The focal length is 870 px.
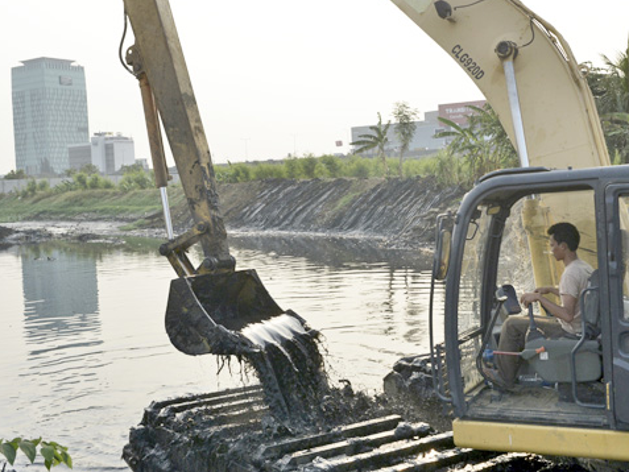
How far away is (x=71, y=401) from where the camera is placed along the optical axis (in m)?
10.2

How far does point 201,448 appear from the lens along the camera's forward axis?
6296 mm

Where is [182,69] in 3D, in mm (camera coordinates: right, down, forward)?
(-1024, -1297, 6771)

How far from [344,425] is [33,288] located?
17.1m

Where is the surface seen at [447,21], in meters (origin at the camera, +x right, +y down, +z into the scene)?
(0.98, -1.58, 6.37)

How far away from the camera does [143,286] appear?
20.9 metres

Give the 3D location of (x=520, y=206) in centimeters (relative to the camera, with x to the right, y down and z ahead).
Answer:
(132, -19, 551)

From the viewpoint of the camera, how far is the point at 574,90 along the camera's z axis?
6016mm

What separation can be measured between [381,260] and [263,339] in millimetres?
19213

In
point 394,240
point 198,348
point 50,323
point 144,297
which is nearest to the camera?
point 198,348

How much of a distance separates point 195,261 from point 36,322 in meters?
11.9

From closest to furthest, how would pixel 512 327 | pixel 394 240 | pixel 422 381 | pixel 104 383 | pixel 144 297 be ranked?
pixel 512 327 → pixel 422 381 → pixel 104 383 → pixel 144 297 → pixel 394 240

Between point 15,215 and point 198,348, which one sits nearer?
point 198,348

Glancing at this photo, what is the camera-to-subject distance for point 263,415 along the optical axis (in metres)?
6.65

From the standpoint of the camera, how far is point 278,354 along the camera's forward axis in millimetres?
6478

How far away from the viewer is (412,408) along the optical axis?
26.7ft

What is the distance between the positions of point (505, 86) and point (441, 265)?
2.32 meters

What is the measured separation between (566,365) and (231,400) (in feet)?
11.6

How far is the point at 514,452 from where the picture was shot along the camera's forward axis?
4.83 meters

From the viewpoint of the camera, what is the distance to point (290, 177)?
180ft

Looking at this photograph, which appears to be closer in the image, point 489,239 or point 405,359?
point 489,239

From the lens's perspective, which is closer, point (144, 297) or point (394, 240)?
point (144, 297)

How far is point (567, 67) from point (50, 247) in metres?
34.9
